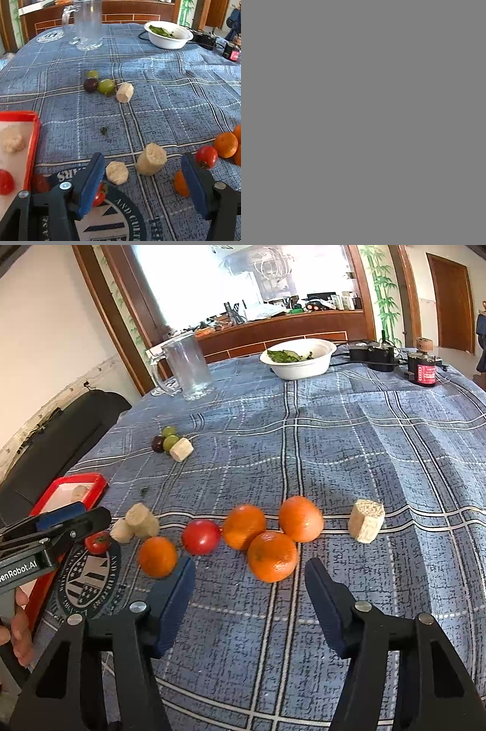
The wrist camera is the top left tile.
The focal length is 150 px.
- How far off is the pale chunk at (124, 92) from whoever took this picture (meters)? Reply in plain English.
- From where the picture was taken, the pale chunk at (124, 92) is about 0.242 m away.
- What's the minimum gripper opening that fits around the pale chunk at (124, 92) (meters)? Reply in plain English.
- The pale chunk at (124, 92) is roughly 0.026 m across.
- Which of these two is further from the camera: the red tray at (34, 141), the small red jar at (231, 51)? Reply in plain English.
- Out of the red tray at (34, 141) and the small red jar at (231, 51), the one further from the camera is the small red jar.
